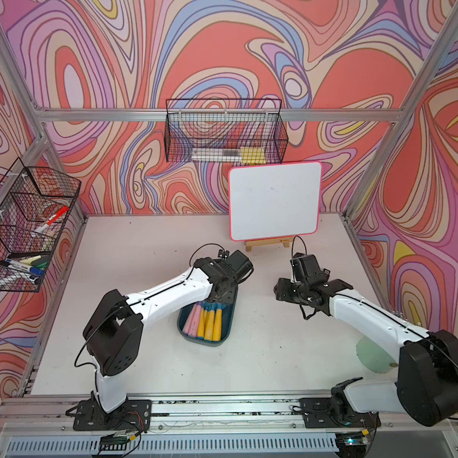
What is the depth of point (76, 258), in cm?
109.1
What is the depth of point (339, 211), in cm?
127.8
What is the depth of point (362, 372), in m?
0.82
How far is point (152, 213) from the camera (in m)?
1.26
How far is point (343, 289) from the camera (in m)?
0.62
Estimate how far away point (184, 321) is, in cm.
86.9
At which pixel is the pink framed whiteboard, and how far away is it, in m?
(274, 200), 1.026 m
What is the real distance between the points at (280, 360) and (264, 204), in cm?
53.5
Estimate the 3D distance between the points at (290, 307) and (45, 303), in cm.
85.9
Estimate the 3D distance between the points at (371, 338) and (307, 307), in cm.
43.2
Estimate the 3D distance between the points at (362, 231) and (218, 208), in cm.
61.6
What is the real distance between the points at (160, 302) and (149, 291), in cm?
3.0
